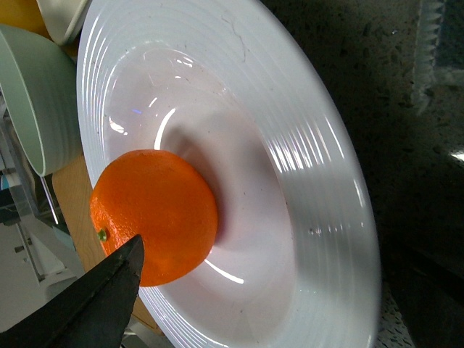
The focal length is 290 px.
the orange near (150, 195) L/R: Left.
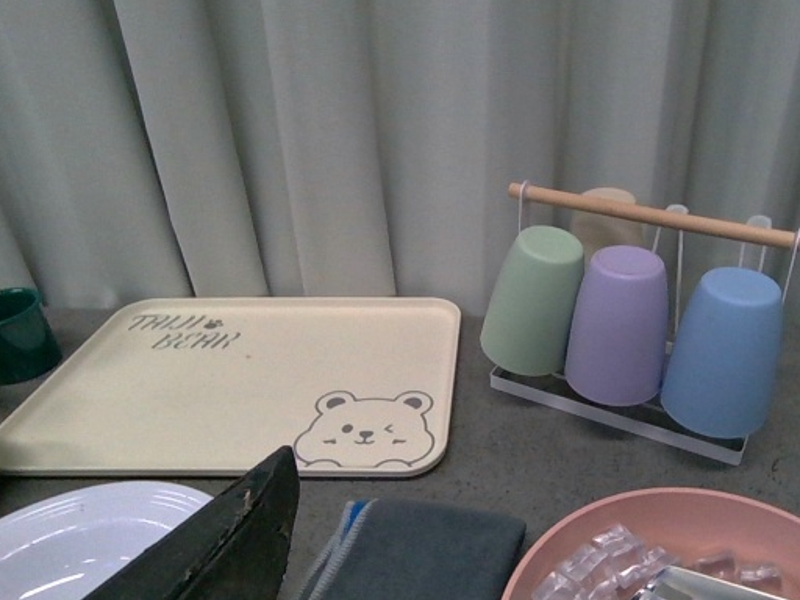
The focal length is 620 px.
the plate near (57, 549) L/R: Left.
